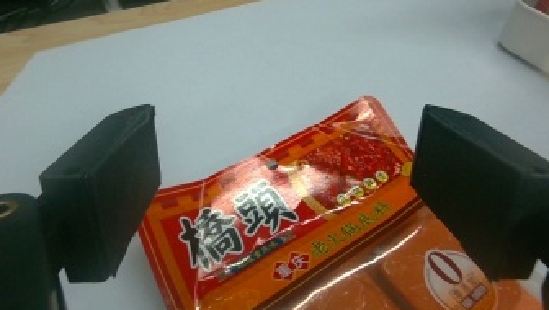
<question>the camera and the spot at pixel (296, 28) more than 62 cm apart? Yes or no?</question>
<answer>no</answer>
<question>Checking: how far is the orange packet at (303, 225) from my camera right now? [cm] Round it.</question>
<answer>21 cm</answer>
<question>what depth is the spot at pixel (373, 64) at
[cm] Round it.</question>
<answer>34 cm</answer>
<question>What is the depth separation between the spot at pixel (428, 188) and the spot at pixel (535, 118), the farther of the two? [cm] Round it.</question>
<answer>21 cm</answer>
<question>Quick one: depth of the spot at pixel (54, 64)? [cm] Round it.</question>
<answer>29 cm</answer>
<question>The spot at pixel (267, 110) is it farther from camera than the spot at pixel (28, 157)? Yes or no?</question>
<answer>yes</answer>
